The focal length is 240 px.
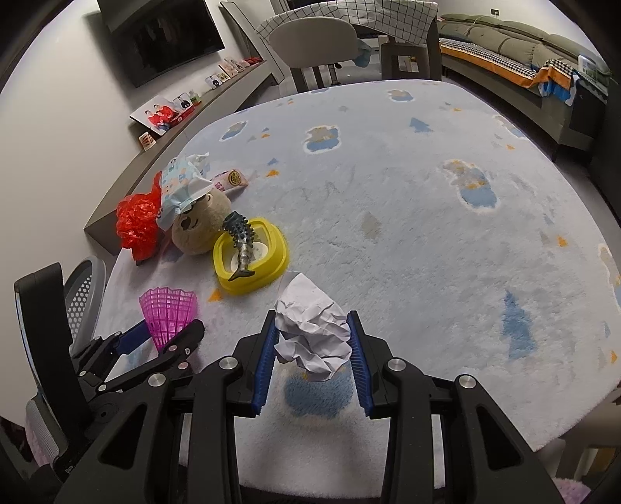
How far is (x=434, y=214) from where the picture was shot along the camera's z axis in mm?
196

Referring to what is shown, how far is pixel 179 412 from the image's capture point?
0.06 meters

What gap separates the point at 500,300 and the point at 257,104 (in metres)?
2.59

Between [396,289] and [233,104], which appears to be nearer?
[396,289]

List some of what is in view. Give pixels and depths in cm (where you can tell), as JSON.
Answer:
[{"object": "long sofa", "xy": [516, 35]}, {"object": "crumpled white paper ball", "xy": [310, 333], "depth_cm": 9.8}]

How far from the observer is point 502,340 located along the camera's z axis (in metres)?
0.12

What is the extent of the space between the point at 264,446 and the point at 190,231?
0.648ft

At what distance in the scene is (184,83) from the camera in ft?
3.83

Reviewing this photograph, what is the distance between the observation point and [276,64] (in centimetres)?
233.5

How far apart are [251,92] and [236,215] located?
2120 mm

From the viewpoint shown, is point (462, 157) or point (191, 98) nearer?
point (462, 157)

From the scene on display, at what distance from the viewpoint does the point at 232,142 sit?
15.39 inches

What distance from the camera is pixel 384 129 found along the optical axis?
0.29m

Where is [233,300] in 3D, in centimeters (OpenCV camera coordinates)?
(-6.9, 3.1, 19.9)

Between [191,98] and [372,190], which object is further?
[191,98]

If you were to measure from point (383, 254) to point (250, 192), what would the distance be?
7.17 inches

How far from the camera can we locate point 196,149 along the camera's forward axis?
0.44 meters

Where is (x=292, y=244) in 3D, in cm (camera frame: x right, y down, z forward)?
(-1.7, -1.9, 21.6)
